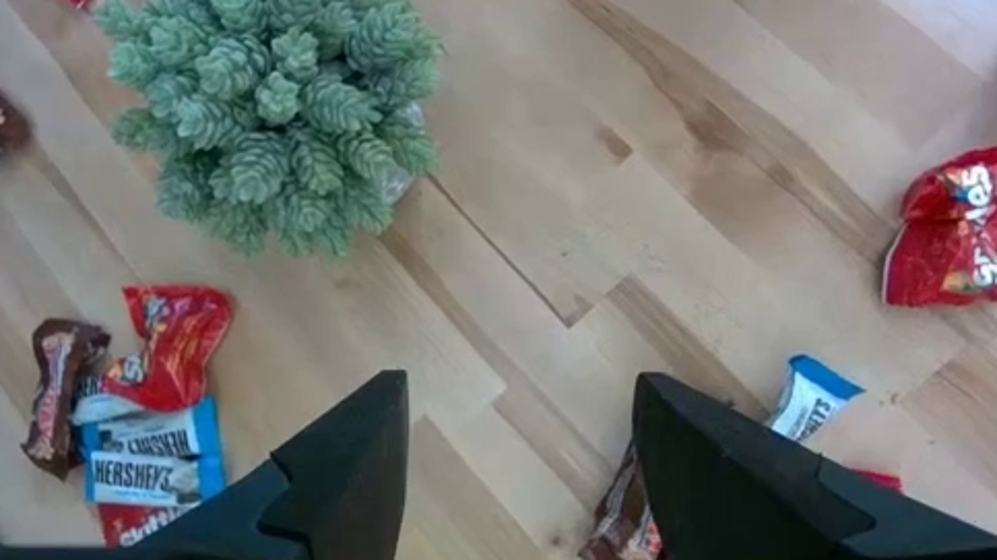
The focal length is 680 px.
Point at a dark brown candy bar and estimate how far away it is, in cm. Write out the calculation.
Pixel: (69, 339)
Edges: (37, 466), (75, 320)
Apparent span = √((75 - 37)² + (466 - 320)²) = 151 px
Real span ≈ 9.0 cm
Distance from the camera = focal length · real span / apparent span = 680 · 9.0 / 151 = 40.5 cm
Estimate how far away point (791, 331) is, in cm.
32.2
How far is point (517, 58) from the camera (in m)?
0.37
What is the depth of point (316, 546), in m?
0.06
